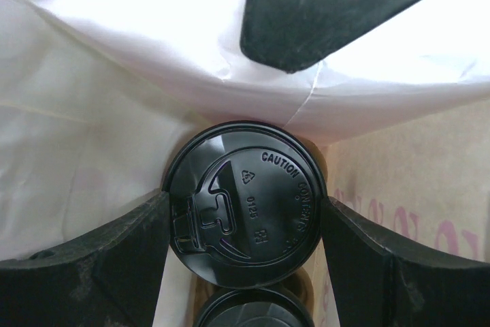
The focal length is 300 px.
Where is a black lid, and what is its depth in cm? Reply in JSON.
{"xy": [244, 184], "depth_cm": 14.5}
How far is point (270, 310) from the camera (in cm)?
15.4
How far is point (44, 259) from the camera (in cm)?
7.1
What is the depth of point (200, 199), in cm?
14.3
